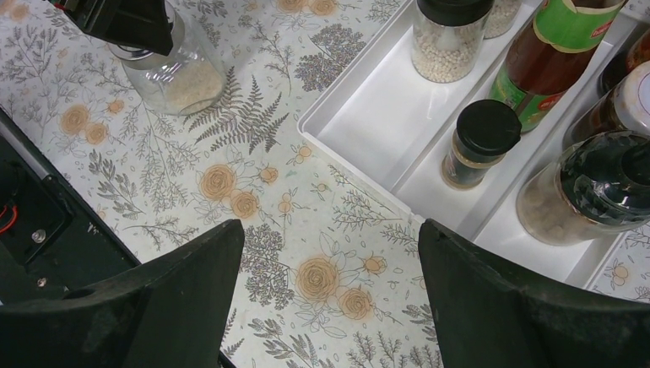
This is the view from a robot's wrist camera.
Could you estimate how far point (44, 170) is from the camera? 43.5cm.
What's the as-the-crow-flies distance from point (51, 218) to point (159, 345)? 41.7cm.
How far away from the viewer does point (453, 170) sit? 30.2cm.
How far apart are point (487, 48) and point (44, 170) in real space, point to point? 52.1cm.
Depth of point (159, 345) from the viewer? 8.1cm.
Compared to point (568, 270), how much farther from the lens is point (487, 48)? 6.9cm.
